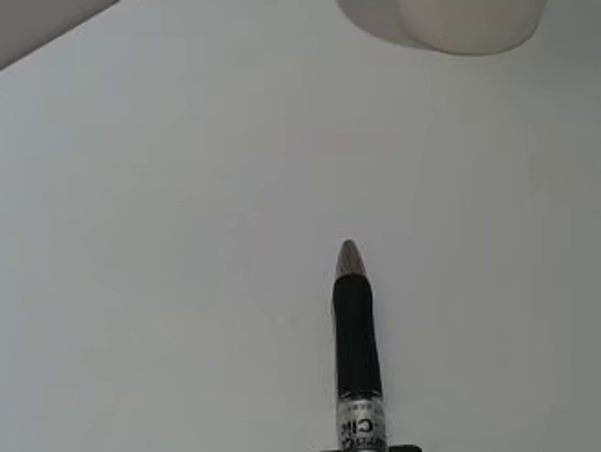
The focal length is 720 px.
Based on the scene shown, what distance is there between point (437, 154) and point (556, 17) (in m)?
0.106

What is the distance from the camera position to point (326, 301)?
0.214m

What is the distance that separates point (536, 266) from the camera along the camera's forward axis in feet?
0.730

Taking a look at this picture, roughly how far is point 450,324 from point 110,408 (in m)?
0.097

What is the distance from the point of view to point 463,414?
19.1cm

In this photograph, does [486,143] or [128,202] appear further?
[486,143]

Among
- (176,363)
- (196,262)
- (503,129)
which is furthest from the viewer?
(503,129)

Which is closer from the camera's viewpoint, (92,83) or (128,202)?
(128,202)

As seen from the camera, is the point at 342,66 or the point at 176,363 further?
the point at 342,66

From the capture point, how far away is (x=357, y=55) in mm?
293

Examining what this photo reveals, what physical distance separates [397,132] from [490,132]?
0.113 ft

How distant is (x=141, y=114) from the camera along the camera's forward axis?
264 mm

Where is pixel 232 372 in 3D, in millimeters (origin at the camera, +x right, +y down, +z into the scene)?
(-18, 40, 199)

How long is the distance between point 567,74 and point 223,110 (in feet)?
0.450

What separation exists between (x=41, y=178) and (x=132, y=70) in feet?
0.208

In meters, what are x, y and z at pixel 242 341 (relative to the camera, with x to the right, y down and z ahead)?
(-0.016, 0.033, 0.205)

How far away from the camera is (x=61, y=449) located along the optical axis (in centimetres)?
18.4

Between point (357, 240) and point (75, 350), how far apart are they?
8.9cm

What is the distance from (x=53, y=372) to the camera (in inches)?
7.78

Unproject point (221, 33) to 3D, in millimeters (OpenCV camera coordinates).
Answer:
(-33, -80, 303)

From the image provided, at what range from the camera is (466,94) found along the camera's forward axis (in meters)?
0.275

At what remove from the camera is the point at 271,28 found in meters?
0.306

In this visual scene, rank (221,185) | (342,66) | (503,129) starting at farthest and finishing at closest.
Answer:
1. (342,66)
2. (503,129)
3. (221,185)
